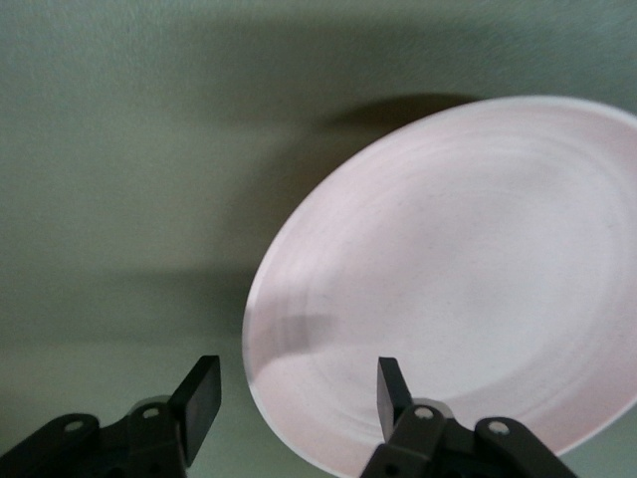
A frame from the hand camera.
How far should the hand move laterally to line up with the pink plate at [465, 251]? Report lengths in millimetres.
right by 74 mm
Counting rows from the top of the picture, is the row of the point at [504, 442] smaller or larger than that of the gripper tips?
larger
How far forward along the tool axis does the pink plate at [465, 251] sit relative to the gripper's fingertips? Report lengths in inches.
about 0.5 in
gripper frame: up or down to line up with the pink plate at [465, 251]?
up
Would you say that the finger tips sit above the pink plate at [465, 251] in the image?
no
